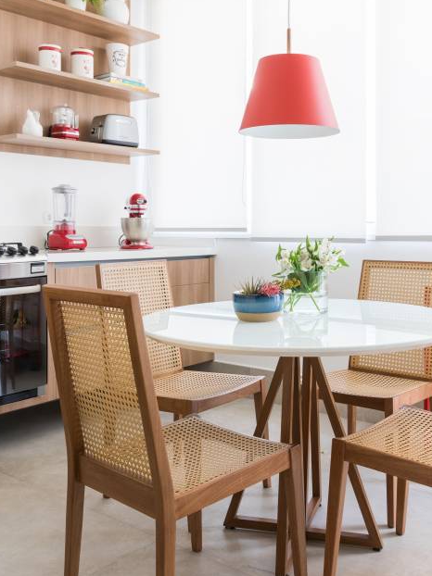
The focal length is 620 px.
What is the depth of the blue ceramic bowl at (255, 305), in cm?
200.4
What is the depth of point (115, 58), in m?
3.984
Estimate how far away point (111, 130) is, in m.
3.912
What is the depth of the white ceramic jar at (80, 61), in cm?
372.5
